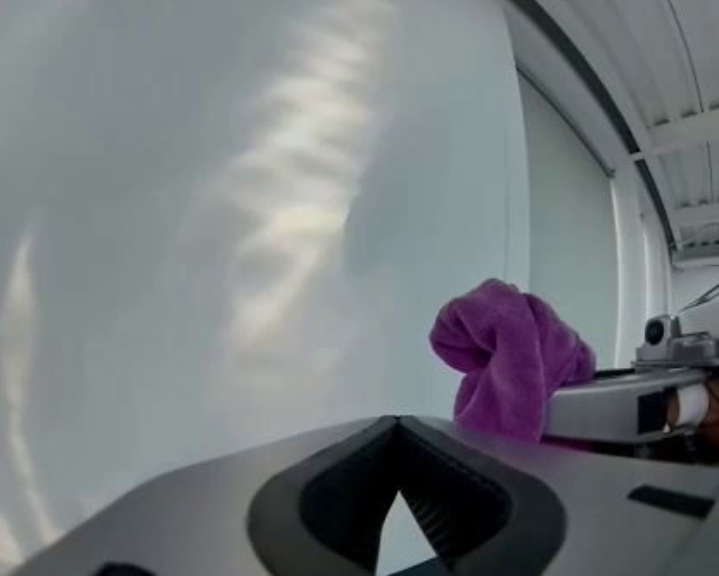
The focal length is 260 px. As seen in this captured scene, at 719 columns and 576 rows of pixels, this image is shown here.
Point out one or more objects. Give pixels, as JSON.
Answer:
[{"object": "cloth", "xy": [507, 353]}]

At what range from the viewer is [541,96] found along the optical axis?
1.109 m

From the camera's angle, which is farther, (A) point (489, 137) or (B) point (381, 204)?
(A) point (489, 137)

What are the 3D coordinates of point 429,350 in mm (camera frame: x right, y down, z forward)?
(119, 107, 428)

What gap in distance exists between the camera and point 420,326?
424 millimetres

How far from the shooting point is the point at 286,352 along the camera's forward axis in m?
0.340

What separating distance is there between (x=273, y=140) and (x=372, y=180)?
16.1cm

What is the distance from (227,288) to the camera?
31.8cm

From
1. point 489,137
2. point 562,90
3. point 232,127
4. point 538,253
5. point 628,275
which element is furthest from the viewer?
point 628,275

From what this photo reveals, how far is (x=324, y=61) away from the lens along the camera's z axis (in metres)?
0.382

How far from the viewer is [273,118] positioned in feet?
1.143

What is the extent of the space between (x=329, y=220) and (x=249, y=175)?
4.98 inches

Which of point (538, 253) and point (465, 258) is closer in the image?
point (465, 258)

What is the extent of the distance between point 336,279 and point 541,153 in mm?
1292

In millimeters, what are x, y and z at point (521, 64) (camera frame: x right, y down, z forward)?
(838, -1240, 999)

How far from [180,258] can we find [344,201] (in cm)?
23.7

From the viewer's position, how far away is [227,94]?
1.057ft

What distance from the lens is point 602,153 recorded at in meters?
1.419
